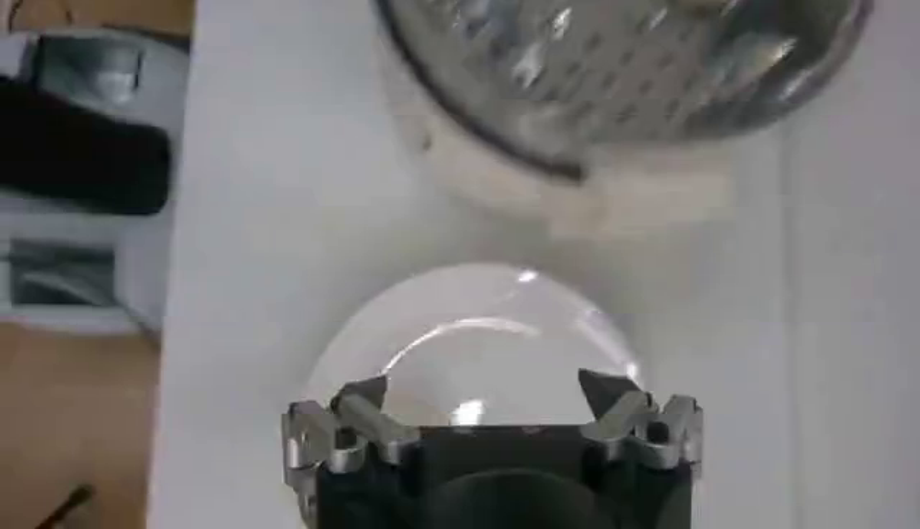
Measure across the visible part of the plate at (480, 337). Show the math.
Physical span ≈ 25.6 cm
Opposite edges: (329, 345), (626, 345)
Apparent span = 626 − 329 = 297 px
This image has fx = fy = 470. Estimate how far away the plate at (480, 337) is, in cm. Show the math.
Depth = focal length × physical span / apparent span = 470 × 25.6 / 297 = 40.5 cm
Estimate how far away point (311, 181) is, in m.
0.41
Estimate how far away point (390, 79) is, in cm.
41.8
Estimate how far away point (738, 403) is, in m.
0.46
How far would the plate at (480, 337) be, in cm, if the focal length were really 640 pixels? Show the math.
Depth = focal length × physical span / apparent span = 640 × 25.6 / 297 = 55.2 cm
